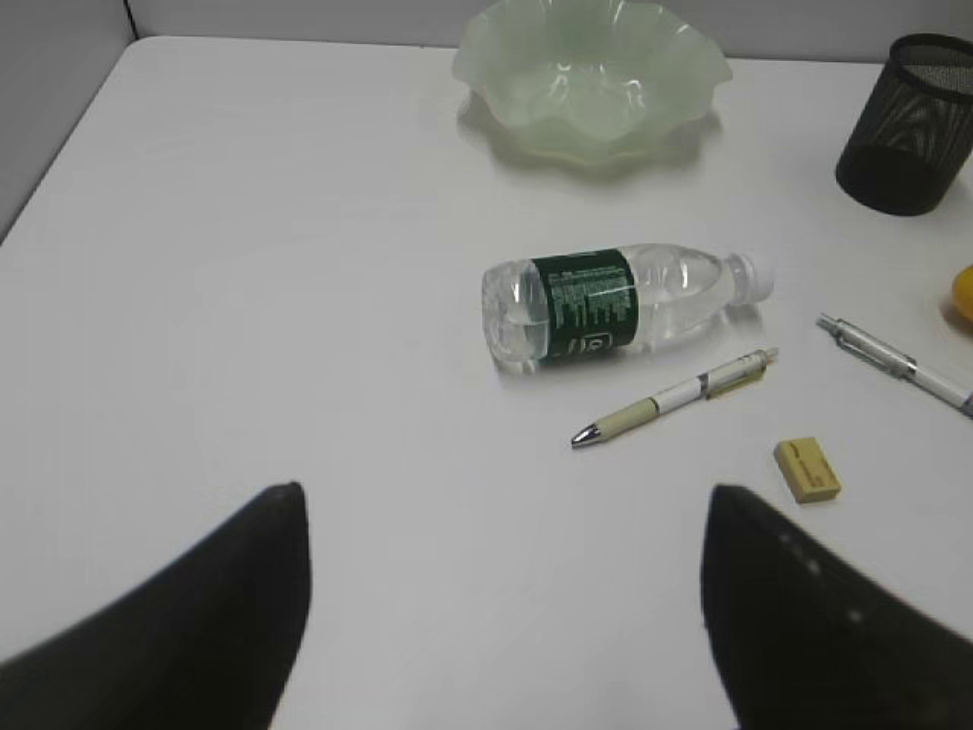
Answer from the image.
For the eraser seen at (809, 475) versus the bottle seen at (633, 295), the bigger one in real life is the bottle.
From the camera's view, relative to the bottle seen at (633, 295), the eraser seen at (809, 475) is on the right.
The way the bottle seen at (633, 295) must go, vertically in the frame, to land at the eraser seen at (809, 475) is down.
